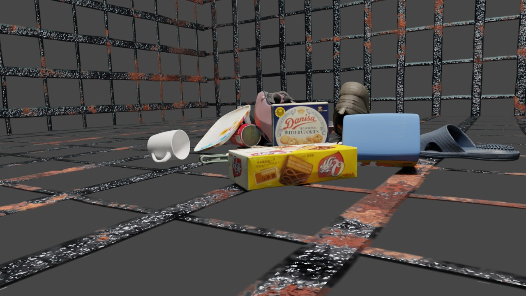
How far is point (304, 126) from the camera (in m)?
0.954
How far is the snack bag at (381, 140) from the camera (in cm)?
85.4
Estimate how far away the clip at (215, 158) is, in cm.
96.1
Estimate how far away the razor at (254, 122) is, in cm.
123.6
